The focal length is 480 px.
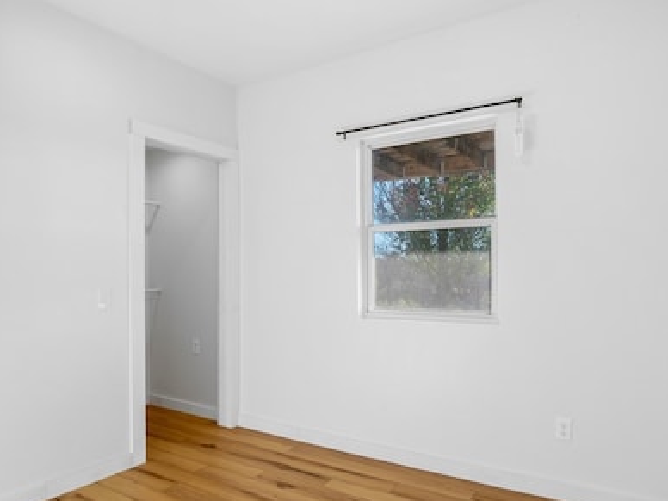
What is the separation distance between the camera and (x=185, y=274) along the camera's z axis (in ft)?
13.6

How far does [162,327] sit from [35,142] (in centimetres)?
216

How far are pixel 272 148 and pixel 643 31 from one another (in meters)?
2.32

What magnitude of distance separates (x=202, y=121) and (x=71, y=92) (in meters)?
0.92

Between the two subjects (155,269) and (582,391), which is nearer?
(582,391)

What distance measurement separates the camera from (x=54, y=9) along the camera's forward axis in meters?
2.68

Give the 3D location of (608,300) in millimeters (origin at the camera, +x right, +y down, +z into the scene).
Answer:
(1354, 248, 2324)

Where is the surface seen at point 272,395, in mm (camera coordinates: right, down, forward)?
(-447, 1068, 3513)

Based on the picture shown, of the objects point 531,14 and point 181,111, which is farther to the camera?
point 181,111

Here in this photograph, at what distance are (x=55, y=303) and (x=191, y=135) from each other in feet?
4.71

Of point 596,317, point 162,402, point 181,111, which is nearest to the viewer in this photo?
point 596,317

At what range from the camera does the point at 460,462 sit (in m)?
2.71

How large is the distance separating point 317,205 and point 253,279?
0.79 m

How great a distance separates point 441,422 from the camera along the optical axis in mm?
2786

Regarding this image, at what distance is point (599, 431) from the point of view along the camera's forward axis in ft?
7.63

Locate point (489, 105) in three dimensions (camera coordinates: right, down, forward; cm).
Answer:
(86, -79, 264)

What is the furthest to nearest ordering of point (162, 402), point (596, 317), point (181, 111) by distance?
point (162, 402) > point (181, 111) > point (596, 317)

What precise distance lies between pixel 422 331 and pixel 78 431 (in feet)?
6.66

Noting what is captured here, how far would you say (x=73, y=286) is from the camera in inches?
105

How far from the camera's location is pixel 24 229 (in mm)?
2468

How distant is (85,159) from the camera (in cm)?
275

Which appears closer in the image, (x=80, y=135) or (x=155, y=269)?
(x=80, y=135)

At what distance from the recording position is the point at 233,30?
290 centimetres
